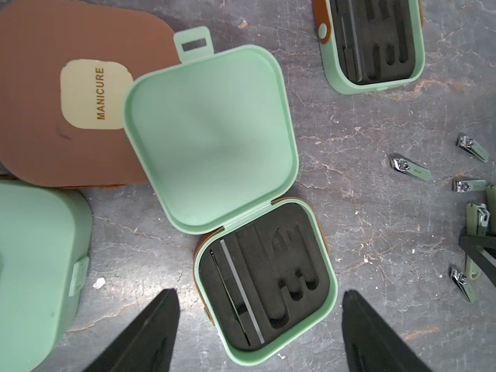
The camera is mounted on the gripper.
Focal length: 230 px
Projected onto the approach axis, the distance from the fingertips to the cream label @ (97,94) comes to 87 mm.
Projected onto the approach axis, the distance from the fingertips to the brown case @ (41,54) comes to 88 mm.
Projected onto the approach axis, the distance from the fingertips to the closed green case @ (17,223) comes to 43 mm.
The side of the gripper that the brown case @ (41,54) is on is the left.
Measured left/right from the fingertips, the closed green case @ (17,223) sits 138 mm to the left.
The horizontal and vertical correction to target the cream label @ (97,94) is 100 mm to the left and 64 mm up.
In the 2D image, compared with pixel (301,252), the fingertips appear lower.
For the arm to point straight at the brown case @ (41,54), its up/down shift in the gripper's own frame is 85 mm up.
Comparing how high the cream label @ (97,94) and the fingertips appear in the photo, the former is higher.
